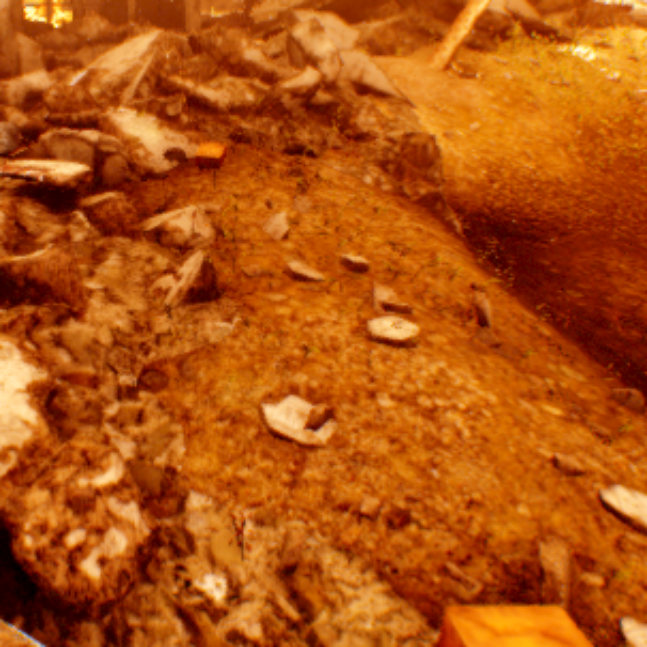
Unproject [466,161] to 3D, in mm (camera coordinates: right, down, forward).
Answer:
(2853, -3428, 14713)

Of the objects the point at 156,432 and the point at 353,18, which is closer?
the point at 156,432

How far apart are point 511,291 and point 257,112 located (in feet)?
16.7

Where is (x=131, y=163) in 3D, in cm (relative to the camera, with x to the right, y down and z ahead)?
(-276, -231, 932)

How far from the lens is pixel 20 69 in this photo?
14061 mm

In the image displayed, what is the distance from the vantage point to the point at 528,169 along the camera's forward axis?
1575 centimetres

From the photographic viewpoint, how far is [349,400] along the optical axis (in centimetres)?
611

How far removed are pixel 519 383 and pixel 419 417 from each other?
61.6 inches

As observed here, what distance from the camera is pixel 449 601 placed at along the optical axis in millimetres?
4852

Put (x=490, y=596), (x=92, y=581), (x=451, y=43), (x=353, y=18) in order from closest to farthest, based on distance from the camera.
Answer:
(x=92, y=581) < (x=490, y=596) < (x=451, y=43) < (x=353, y=18)

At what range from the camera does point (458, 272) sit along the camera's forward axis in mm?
9181

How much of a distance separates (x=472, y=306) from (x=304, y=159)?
4.28 metres

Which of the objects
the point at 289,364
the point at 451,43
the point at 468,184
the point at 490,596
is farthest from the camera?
the point at 451,43

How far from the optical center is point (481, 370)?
23.2 feet

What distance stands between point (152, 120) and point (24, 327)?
582cm

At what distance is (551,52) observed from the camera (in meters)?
18.5

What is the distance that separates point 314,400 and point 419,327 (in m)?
1.81

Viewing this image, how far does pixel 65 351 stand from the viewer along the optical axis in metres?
5.82

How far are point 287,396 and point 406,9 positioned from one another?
15.8m

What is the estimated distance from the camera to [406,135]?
41.7ft

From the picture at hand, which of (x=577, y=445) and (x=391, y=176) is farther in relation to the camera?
(x=391, y=176)

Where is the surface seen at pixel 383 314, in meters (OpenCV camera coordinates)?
(0.57, -0.13, 7.41)

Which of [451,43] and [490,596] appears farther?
[451,43]
